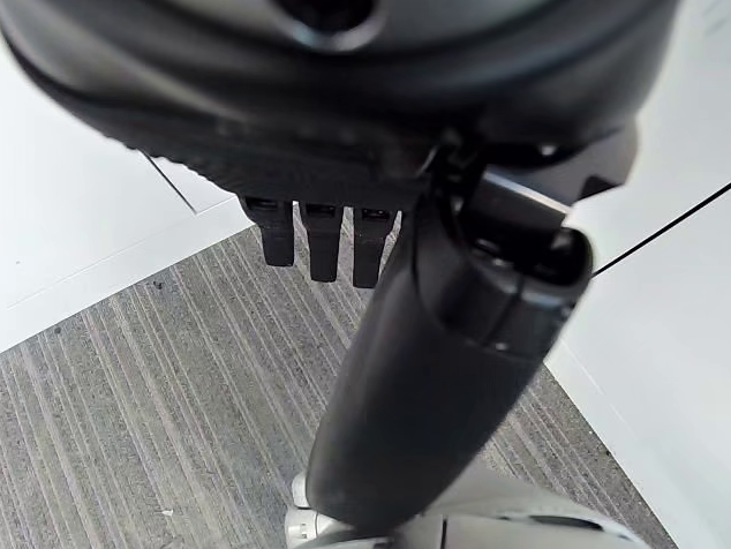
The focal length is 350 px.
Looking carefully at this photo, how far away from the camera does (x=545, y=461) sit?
56.4 cm

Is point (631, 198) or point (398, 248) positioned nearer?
point (398, 248)

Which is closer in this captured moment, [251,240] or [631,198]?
[631,198]

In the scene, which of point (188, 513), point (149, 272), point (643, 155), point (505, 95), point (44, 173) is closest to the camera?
point (505, 95)

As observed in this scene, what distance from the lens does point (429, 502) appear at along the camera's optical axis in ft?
0.258

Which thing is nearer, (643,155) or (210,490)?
(643,155)

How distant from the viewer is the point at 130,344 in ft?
1.975

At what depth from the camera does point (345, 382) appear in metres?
0.073

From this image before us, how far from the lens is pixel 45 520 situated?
0.521 metres

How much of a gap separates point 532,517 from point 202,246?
0.689 metres

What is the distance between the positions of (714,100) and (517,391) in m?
0.278

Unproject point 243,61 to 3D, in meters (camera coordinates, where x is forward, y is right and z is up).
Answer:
(0.046, -0.015, 0.027)

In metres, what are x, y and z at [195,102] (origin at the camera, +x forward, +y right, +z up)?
(0.050, -0.023, 0.024)

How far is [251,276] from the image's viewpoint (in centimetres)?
63.9

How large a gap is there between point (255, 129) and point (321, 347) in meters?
0.566

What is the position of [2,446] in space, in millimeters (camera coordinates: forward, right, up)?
(554, -570, -272)

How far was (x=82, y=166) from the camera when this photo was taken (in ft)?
1.499

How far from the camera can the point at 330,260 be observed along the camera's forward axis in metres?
0.147

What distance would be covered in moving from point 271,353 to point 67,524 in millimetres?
380

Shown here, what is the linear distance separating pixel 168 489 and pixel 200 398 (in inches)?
5.31

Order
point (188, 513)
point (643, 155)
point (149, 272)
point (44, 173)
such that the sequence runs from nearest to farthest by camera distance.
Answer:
point (643, 155), point (44, 173), point (188, 513), point (149, 272)

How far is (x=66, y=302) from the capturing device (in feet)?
1.972

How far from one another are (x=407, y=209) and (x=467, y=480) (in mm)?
88
